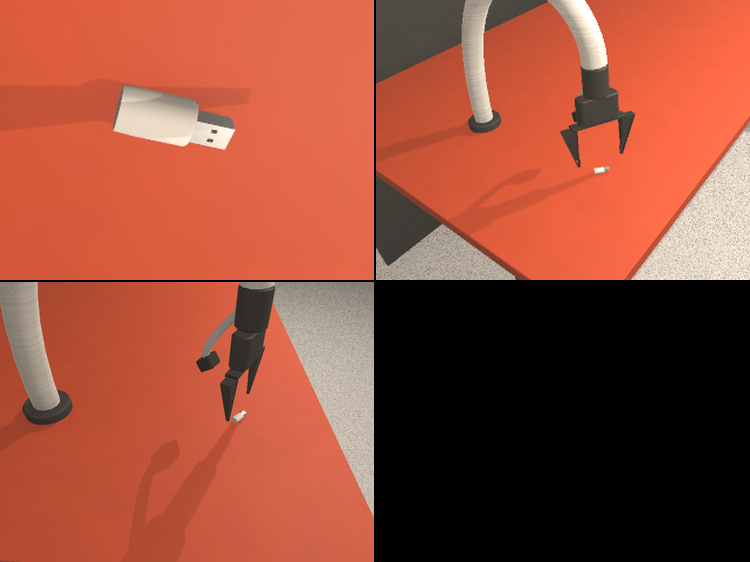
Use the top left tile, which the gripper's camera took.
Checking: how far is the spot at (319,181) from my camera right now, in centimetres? 14.7 centimetres.
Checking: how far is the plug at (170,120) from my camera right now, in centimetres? 11.0 centimetres.
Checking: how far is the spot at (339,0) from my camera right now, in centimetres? 10.3 centimetres.
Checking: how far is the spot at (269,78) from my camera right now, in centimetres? 11.7 centimetres.
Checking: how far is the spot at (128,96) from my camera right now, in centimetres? 10.8 centimetres.
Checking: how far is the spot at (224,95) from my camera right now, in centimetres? 12.0 centimetres.
